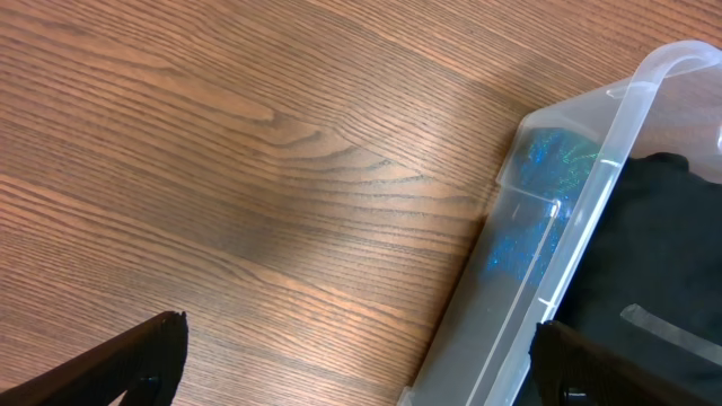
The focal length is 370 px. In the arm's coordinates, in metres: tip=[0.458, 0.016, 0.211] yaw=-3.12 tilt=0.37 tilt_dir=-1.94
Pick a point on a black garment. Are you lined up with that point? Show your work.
Black garment: pixel (650, 265)
Where the gripper would land: (324, 214)
Gap right in the picture ≈ 0.254 m
Gap up in the picture ≈ -0.034 m
Picture right, in the arm's axes = (cos(yaw), sin(yaw)) = (cos(-3.12), sin(-3.12)) = (-1.000, -0.022)
Picture up, in the arm's axes = (-sin(yaw), cos(yaw)) = (0.022, -1.000)
Move = gap right × picture right + gap up × picture up = 0.254 × (-1.000, -0.022) + (-0.034) × (0.022, -1.000) = (-0.255, 0.028) m
Goal = tip + move = (0.458, 0.016) + (-0.255, 0.028) = (0.203, 0.044) m
Length of the move = √((-0.255)² + 0.028²) = 0.257 m
Lined up (within 0.02 m)? 0.257 ≥ 0.02, so no
